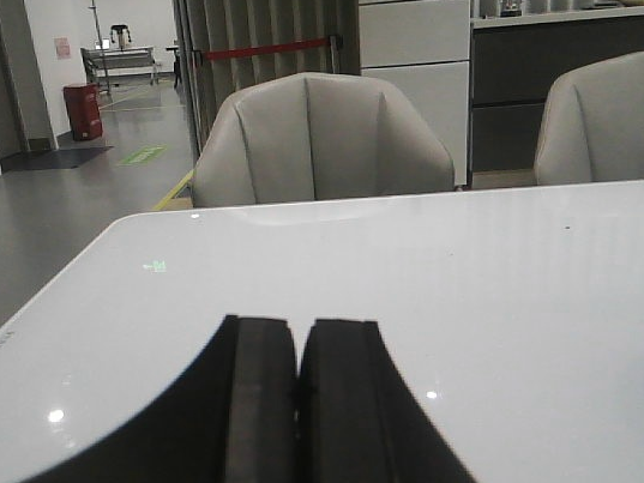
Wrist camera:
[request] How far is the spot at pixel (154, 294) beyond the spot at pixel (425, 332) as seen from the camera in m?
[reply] It's 0.119 metres deeper.
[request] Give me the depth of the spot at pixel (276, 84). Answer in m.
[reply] That's 1.171 metres.
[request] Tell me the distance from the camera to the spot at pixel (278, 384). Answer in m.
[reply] Its depth is about 0.094 metres.
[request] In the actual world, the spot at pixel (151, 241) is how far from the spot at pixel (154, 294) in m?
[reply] 0.182 metres
